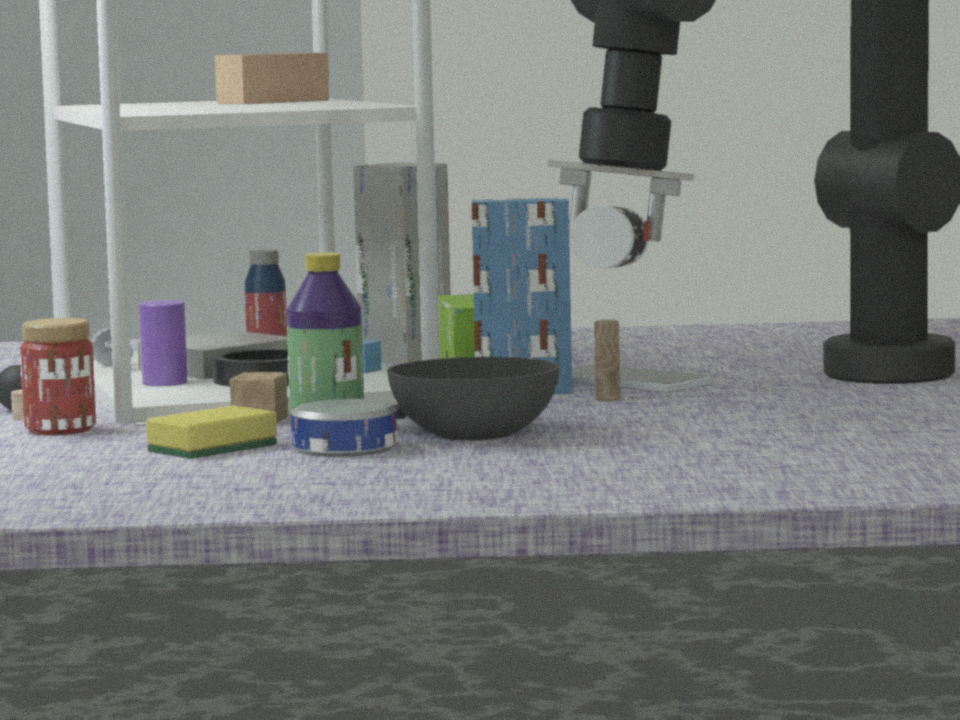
Could you work out the distance between the box at (395, 254) and the jar at (57, 376) (cm)? Format: JSON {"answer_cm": 50}
Tell me the distance between the camera and the box at (395, 254). (Unit: cm) Format: JSON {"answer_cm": 254}
What depth does the camera see the cylinder at (607, 360) at (cm)? Format: JSON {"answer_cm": 226}
